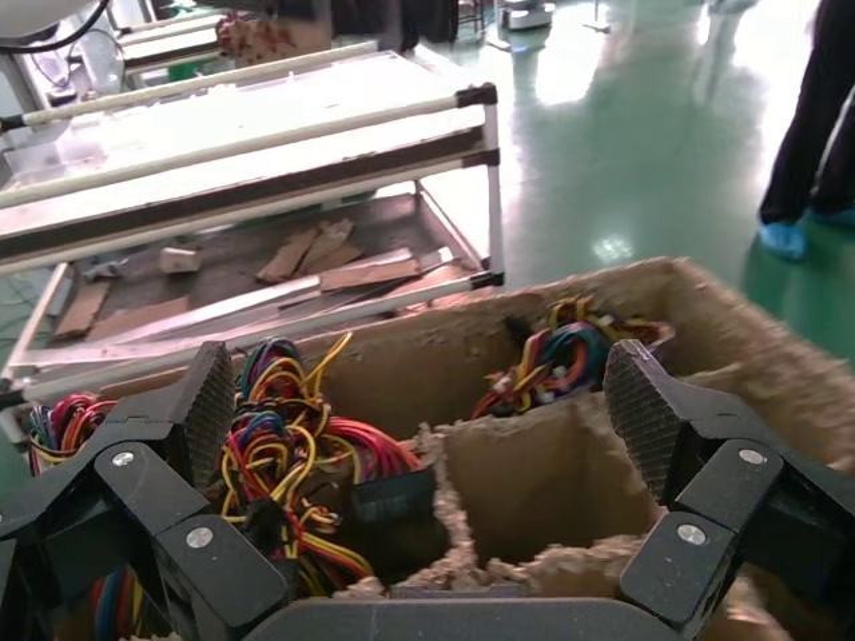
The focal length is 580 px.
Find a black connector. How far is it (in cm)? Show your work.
Pixel: (396, 497)
Edges: (353, 507), (436, 487)
Size in pixels = √((436 − 353)² + (507 − 487)²) = 85 px
Real size ≈ 4.4 cm
Distance = focal length × real size ÷ size in pixels = 580 × 4.4 ÷ 85 = 30.0 cm
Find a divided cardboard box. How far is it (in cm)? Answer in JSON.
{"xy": [545, 508], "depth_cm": 35.3}
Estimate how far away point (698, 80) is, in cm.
345.9
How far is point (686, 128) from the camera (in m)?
2.932
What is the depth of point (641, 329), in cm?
35.3
